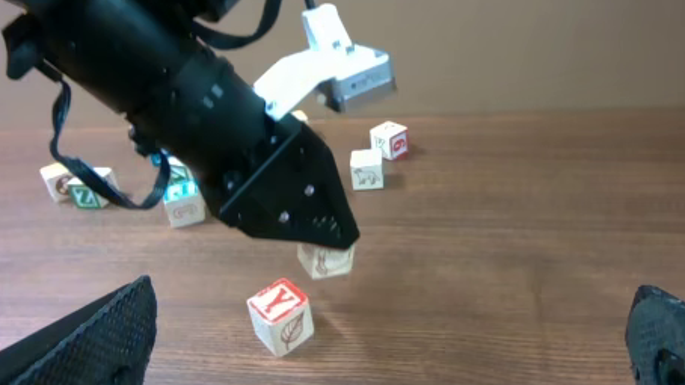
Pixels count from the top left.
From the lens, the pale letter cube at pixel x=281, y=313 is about 30.7 centimeters away.
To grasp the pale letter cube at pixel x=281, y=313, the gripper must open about 3.8 centimeters.
